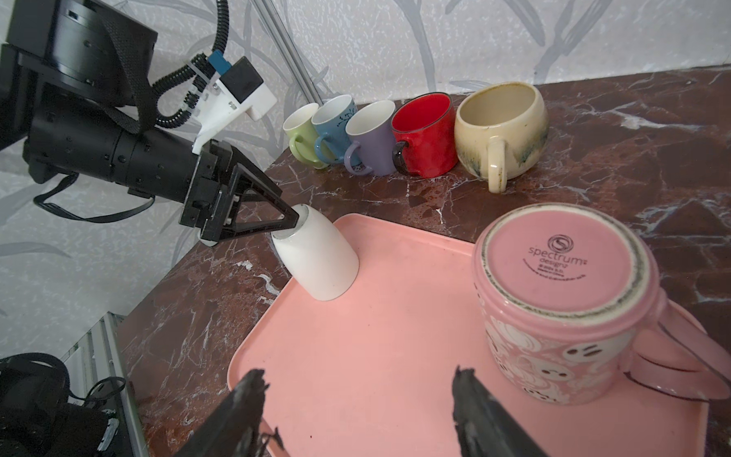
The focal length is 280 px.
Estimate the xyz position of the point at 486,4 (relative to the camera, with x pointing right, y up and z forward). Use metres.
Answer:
(0.198, 0.343, 0.455)

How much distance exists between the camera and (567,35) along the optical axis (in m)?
0.427

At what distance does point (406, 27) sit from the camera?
0.553m

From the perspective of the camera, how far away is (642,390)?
0.653 ft

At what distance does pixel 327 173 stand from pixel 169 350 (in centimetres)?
39.2

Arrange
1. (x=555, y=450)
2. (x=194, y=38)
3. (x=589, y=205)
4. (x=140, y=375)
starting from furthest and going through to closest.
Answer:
(x=194, y=38) → (x=140, y=375) → (x=589, y=205) → (x=555, y=450)

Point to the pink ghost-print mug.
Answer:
[563, 312]

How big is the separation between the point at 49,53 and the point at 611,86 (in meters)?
0.597

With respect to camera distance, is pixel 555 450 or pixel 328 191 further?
pixel 328 191

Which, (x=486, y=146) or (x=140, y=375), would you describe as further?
(x=140, y=375)

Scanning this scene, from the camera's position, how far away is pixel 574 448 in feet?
0.639

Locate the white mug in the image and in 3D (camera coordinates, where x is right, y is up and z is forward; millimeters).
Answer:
(317,259), at (-57, -33, 320)

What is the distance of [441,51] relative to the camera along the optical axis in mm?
549

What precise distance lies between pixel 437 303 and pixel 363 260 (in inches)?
4.57

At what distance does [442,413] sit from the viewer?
9.30 inches

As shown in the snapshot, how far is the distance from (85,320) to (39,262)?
14.1 centimetres

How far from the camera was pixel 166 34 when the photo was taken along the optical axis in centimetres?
56.8

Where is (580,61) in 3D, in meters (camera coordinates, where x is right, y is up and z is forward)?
(0.335, 0.243, 0.439)

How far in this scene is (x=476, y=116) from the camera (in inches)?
14.27
